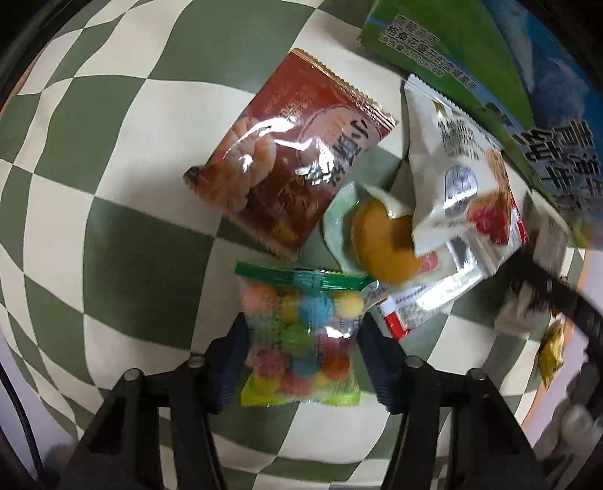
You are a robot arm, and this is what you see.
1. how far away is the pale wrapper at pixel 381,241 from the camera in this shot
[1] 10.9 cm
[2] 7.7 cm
[1]
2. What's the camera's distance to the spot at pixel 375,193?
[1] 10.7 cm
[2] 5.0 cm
[1]
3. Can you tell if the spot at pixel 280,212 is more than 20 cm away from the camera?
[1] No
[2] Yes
[1]
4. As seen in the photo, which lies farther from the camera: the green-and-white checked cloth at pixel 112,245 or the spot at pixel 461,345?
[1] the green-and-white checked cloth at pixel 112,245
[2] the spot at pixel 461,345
[2]
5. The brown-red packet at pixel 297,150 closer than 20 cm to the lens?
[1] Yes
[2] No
[1]
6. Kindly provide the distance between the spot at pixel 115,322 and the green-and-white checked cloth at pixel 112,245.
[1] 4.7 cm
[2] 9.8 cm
[1]
